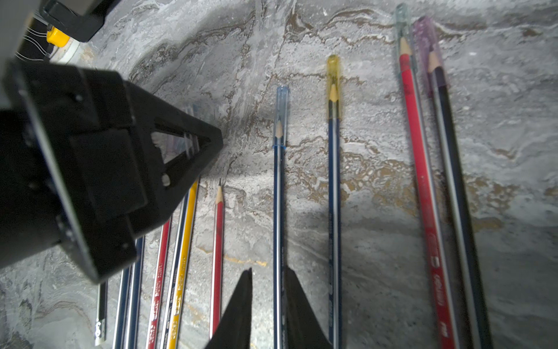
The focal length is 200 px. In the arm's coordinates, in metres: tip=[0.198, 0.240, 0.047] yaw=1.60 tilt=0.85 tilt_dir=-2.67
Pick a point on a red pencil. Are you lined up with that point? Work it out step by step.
Red pencil: pixel (219, 208)
Going straight down, the gripper lands at: (296, 269)
Error right in the picture ≈ -0.063 m
Error up in the picture ≈ 0.038 m
Picture right, in the arm's axes = (cos(yaw), sin(yaw)) = (cos(1.60), sin(1.60)) = (-0.029, 1.000)
Picture up, in the arm's axes = (-sin(yaw), cos(yaw)) = (-1.000, -0.029)
Move = error right × picture right + error up × picture up = -0.063 × (-0.029, 1.000) + 0.038 × (-1.000, -0.029) = (-0.036, -0.064) m
Goal = tip + move = (0.198, 0.240) + (-0.036, -0.064) = (0.162, 0.176) m
Distance to move = √((-0.036)² + (-0.064)²) = 0.073 m
Lined up (within 0.02 m)? 0.073 ≥ 0.02, so no
